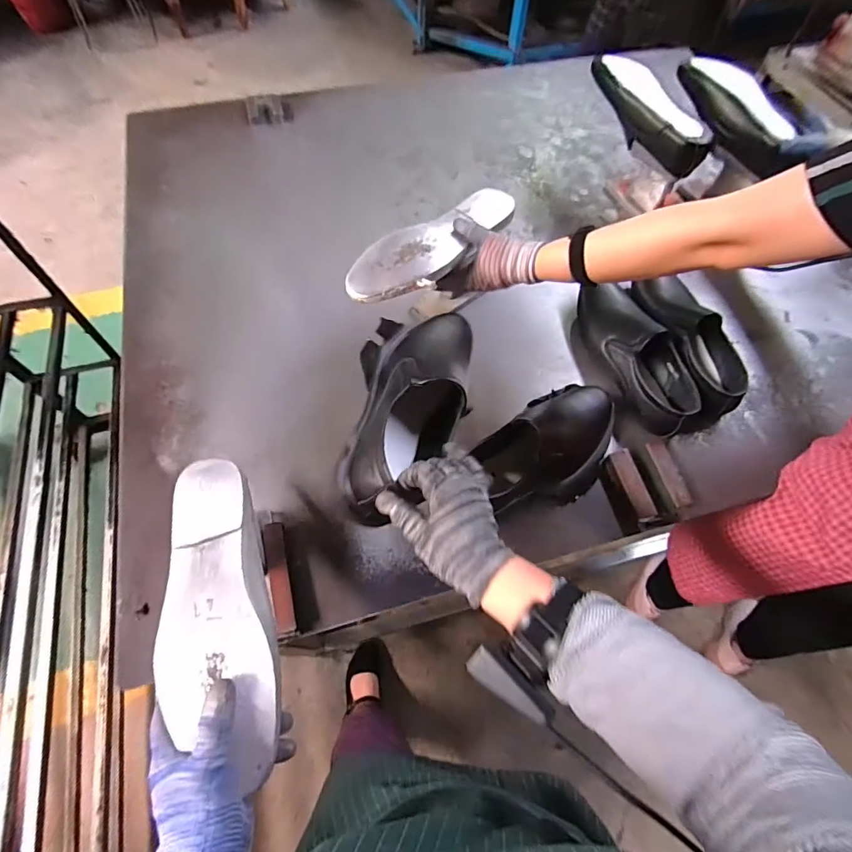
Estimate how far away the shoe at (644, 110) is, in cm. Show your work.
Opposite edges: (592, 60), (696, 168)
Real size parallel to the image plane: about 27.6 cm
Apparent size = sqrt((696 - 592)^2 + (168 - 60)^2) = 150 px
Focal length: about 460 px
Depth = focal length * real size / apparent size = 460 * 27.6 / 150 = 84.6 cm
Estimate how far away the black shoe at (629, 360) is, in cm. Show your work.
Opposite edges: (580, 287), (686, 422)
Real size parallel to the image plane: about 27.7 cm
Apparent size = sqrt((686 - 580)^2 + (422 - 287)^2) = 172 px
Depth = focal length * real size / apparent size = 460 * 27.7 / 172 = 74.1 cm
